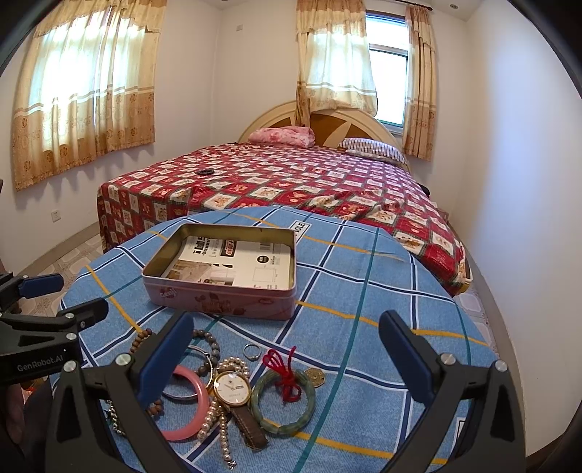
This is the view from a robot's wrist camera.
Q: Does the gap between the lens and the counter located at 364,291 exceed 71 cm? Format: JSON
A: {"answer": false}
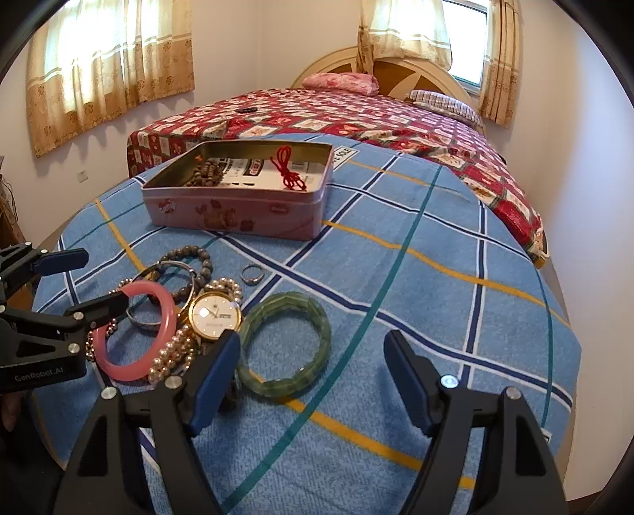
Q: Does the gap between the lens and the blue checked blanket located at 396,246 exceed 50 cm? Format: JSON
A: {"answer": false}
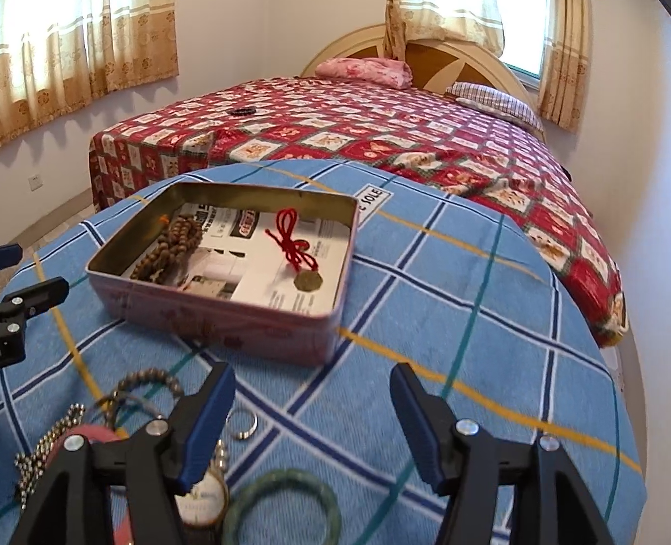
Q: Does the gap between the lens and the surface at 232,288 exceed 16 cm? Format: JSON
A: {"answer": true}
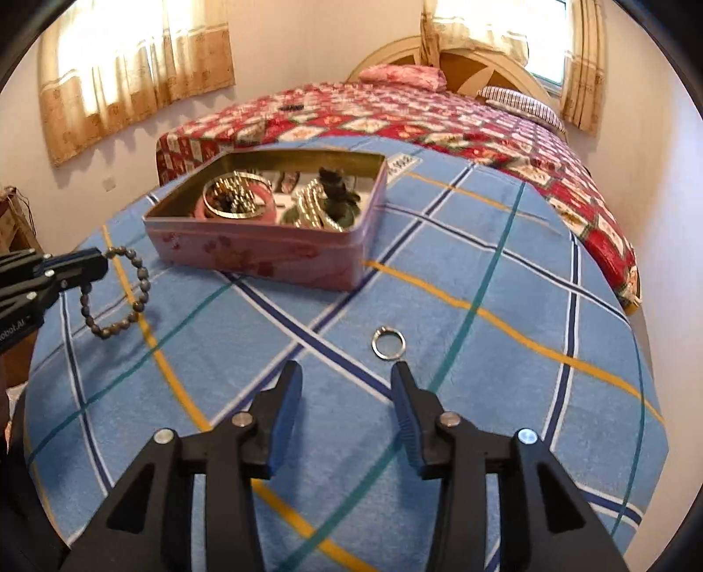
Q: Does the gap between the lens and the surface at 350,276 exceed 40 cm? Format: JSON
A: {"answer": false}
